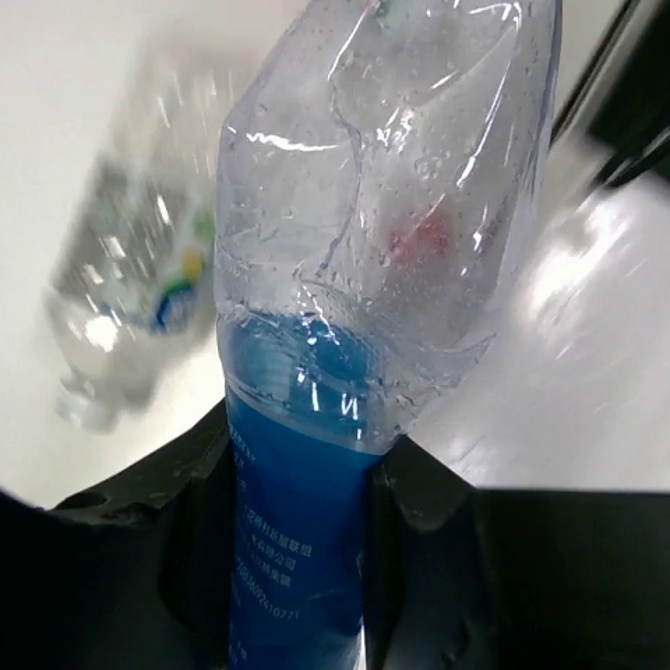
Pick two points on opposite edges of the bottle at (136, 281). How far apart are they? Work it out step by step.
Actual size: about 24.0 cm
Edge pixels: (83, 426), (220, 52)
Size in the image = sqrt((220 - 83)^2 + (426 - 52)^2) = 398 px
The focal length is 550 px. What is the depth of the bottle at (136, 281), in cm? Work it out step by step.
Depth = focal length * actual size / size in the image = 550 * 24.0 / 398 = 33.2 cm
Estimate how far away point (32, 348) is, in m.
0.324
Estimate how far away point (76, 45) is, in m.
0.329
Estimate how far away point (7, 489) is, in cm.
32.1
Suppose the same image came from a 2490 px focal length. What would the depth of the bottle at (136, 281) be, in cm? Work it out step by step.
Depth = focal length * actual size / size in the image = 2490 * 24.0 / 398 = 150.2 cm
